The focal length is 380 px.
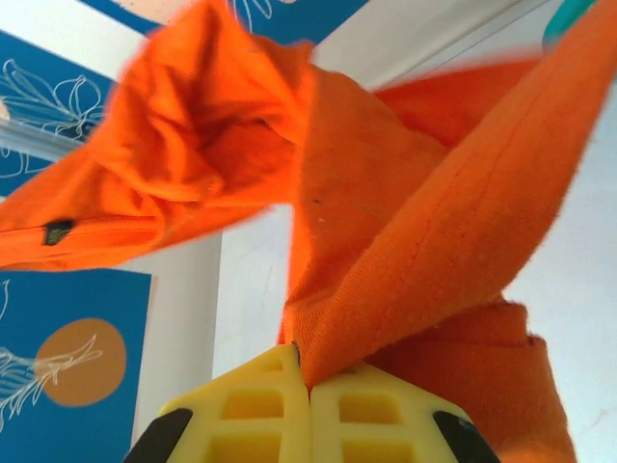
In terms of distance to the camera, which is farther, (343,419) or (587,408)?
(587,408)

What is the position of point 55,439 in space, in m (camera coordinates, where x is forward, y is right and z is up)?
(0.674, -0.451, -0.373)

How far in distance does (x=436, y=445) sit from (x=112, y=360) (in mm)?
856

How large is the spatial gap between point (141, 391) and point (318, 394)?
85.6 centimetres

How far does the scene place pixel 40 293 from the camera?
0.71m

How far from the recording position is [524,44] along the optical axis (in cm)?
44.2

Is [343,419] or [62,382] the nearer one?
[343,419]

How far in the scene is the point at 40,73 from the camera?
0.61 meters

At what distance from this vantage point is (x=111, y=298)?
0.80 meters

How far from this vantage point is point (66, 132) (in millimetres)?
770

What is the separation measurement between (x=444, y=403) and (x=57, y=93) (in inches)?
31.33

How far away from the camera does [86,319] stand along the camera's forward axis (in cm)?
75.4

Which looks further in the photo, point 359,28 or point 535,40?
point 359,28

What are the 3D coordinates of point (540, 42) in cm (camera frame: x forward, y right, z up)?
(42.7, 26.6, 21.5)

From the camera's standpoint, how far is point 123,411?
75.6 centimetres

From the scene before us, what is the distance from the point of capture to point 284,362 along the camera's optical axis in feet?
0.27
